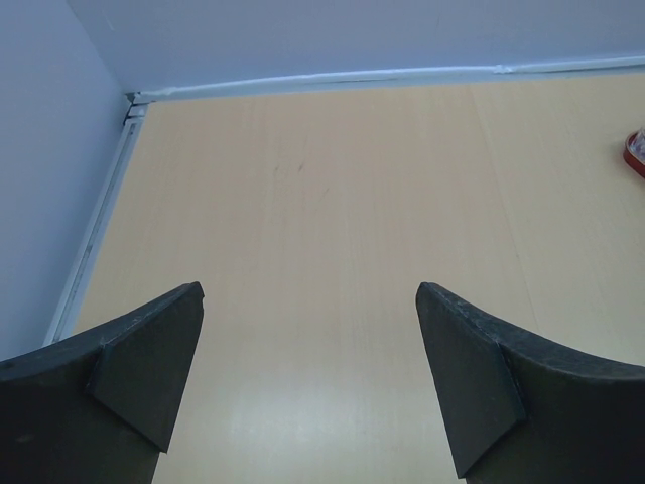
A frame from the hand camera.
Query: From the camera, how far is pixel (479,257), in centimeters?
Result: 44.2 centimeters
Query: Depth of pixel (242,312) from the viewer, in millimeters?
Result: 431 millimeters
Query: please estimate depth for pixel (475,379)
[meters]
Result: 0.097 meters
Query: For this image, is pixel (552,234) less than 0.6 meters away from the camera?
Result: yes
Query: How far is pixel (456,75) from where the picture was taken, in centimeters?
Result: 60.5 centimeters
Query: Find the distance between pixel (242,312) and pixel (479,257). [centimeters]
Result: 27.1 centimeters
